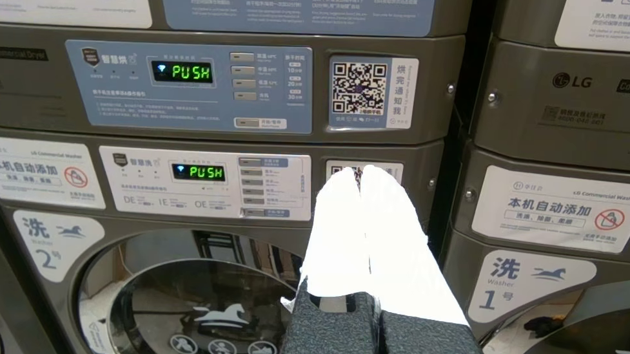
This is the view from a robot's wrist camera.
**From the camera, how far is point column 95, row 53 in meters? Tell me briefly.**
Approximately 0.485 m.

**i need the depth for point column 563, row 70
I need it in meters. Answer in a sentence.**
The camera is 0.434 m from point column 563, row 70.

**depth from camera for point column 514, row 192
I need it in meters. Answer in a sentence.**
It's 0.517 m away.

